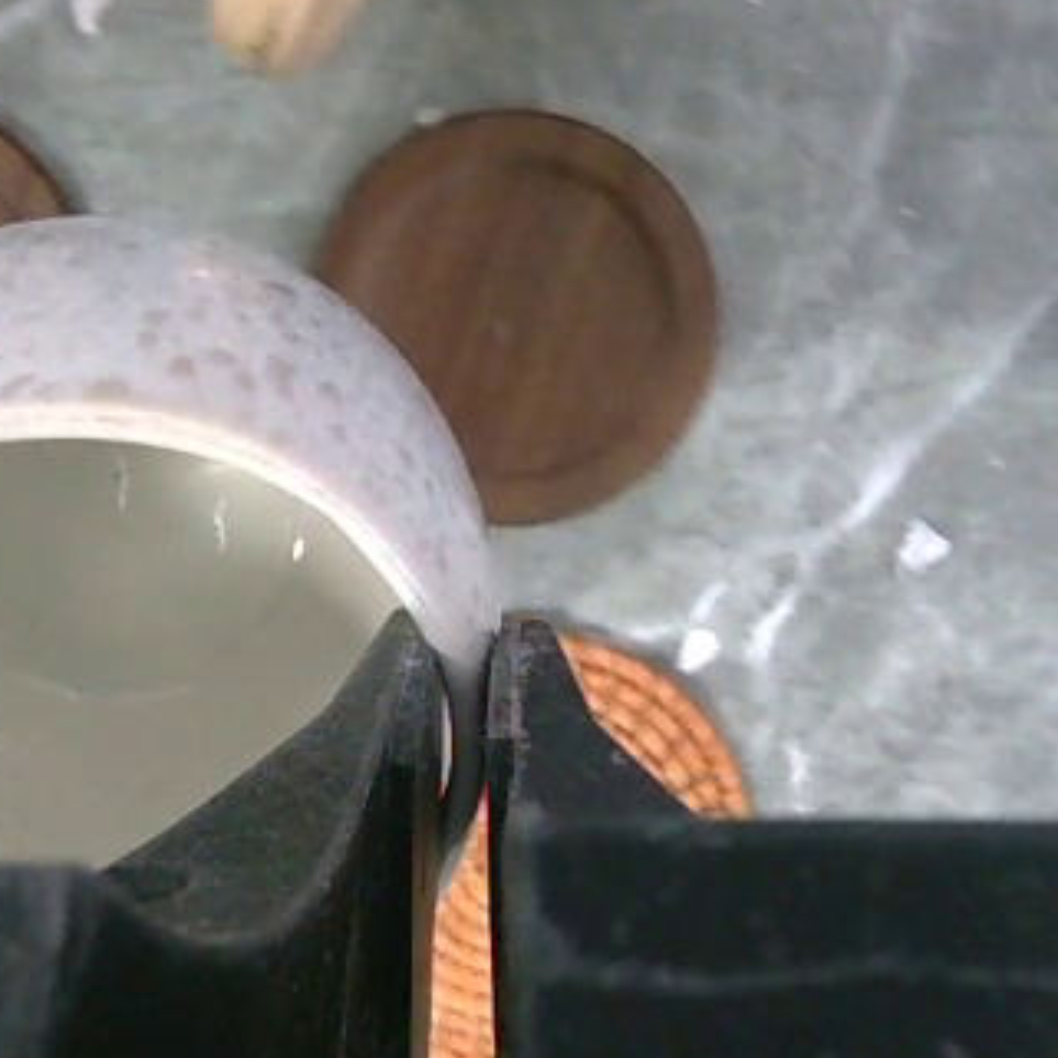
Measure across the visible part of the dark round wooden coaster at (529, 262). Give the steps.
Physical size ~ 8.8 cm
Edges: (425, 129), (657, 461)
Size in the image = sqrt((657 - 425)**2 + (461 - 129)**2) = 405 px
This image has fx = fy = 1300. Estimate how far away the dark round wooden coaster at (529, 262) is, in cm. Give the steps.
Depth = focal length * physical size / size in the image = 1300 * 8.8 / 405 = 28.2 cm
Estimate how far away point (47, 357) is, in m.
0.120
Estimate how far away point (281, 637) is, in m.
0.200
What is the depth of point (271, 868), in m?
0.077
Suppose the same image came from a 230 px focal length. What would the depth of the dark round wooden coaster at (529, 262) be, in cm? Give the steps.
Depth = focal length * physical size / size in the image = 230 * 8.8 / 405 = 5.0 cm
